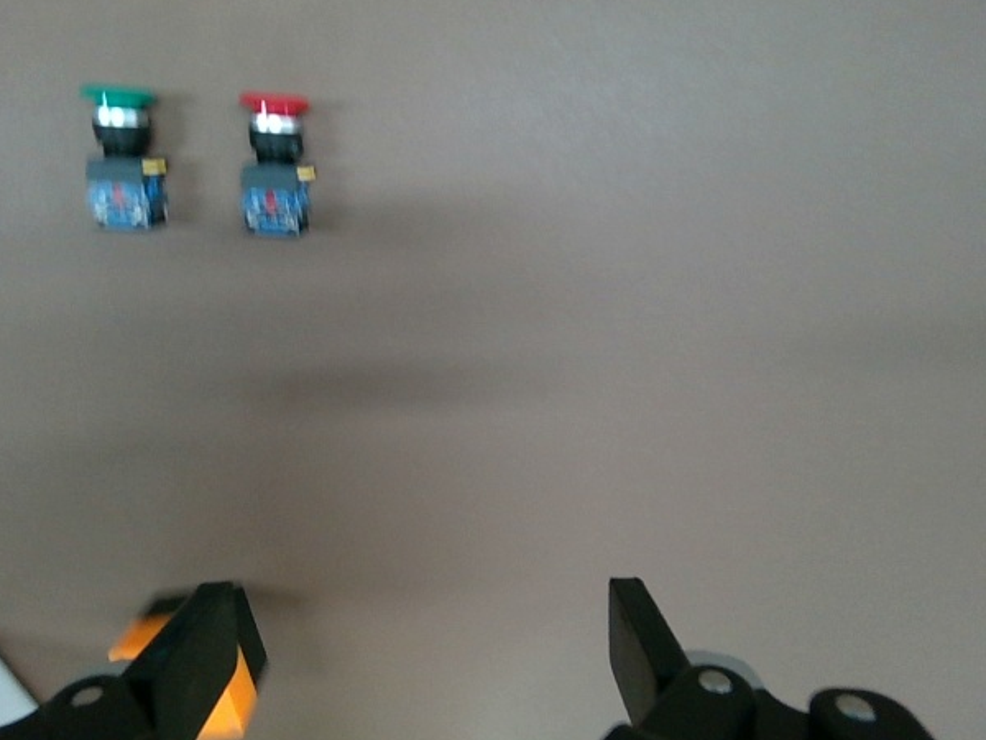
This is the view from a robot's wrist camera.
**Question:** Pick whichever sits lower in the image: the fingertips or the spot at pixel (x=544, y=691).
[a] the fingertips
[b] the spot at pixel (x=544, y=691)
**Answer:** [b] the spot at pixel (x=544, y=691)

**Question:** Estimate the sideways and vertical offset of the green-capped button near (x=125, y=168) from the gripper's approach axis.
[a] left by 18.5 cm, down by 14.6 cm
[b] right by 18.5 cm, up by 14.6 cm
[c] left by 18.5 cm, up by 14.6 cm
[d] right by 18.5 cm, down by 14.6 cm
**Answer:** [c] left by 18.5 cm, up by 14.6 cm

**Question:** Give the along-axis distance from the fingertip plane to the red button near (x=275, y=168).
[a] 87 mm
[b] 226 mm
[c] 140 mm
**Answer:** [b] 226 mm

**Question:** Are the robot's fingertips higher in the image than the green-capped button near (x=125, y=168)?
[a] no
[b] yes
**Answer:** [a] no

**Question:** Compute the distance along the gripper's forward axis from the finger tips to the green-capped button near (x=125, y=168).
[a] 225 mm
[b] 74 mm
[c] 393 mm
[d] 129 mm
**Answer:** [a] 225 mm

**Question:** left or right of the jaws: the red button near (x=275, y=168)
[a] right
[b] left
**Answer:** [b] left

